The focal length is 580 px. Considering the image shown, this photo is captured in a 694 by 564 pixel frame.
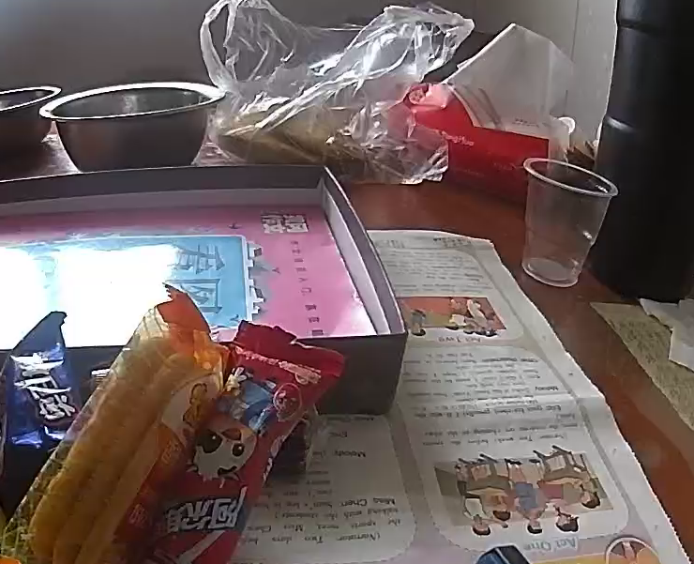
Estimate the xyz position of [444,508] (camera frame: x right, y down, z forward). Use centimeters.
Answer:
(3.9, 8.3, 20.3)

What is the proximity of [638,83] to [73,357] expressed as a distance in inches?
14.58

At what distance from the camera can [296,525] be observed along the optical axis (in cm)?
18.8

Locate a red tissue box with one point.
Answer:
(500, 144)

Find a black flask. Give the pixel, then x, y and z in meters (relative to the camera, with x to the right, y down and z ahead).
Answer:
(673,106), at (0.217, -0.122, 0.323)

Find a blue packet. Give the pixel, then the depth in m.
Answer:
[31,406], 0.155 m

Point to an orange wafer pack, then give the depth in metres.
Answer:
(106, 472), 0.133 metres

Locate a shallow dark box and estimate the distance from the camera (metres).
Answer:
[387, 350], 0.230 metres

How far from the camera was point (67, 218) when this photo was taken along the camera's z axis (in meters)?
0.38

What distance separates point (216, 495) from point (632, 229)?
0.34m

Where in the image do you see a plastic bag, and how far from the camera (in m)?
(322,87), 0.425 m

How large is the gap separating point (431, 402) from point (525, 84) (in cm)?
37.1

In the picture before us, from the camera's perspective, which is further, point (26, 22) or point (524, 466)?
point (26, 22)

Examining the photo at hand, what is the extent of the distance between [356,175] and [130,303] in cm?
28.0

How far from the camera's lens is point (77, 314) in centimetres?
27.3

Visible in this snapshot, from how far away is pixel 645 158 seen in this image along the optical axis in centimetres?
35.0

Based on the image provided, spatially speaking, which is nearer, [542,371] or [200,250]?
[542,371]

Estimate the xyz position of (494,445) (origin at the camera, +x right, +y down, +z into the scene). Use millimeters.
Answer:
(66, 68, 237)

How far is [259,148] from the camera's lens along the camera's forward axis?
50.9 cm

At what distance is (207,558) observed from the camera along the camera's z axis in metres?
0.14

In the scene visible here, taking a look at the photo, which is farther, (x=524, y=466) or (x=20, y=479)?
(x=524, y=466)

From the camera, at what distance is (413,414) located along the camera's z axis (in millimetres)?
248

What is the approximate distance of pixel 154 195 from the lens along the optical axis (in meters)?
0.40
